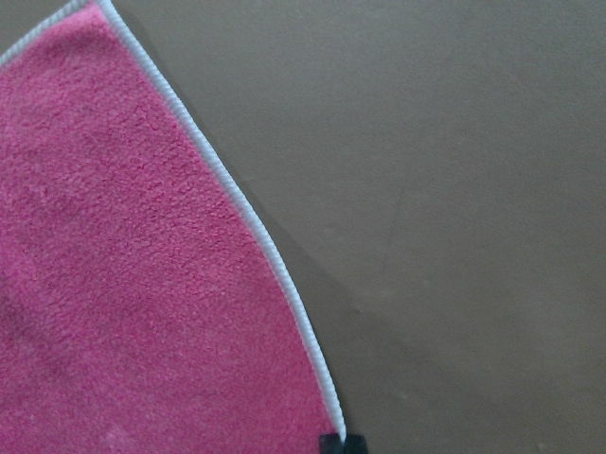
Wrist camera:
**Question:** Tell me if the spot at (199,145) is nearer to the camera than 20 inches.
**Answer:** Yep

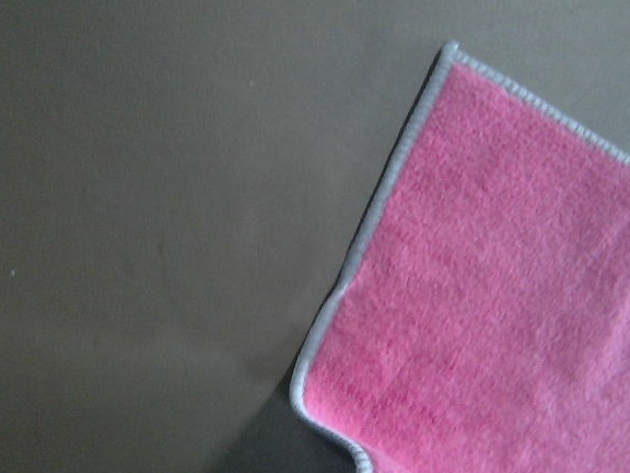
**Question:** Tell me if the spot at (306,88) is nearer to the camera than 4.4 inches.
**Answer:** Nope

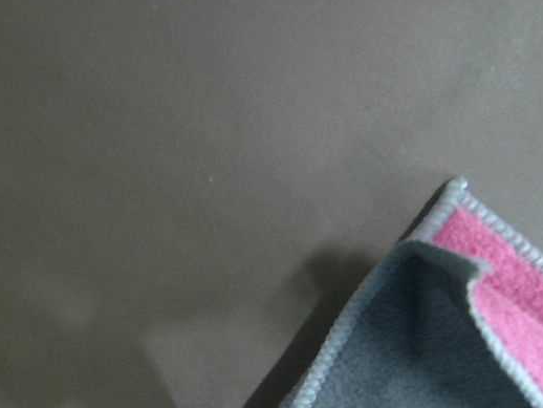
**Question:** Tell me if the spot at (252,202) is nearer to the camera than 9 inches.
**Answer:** Yep

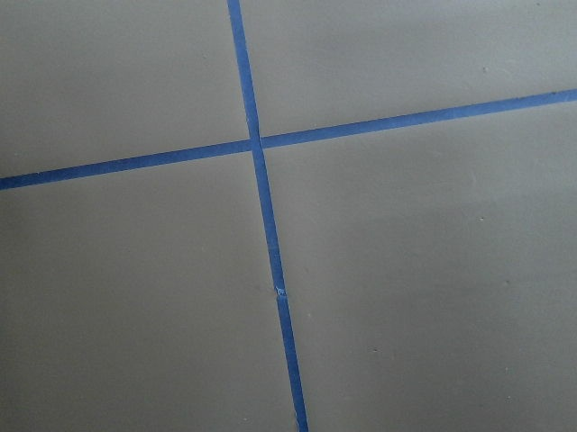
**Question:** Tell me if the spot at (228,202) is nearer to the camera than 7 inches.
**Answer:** Nope

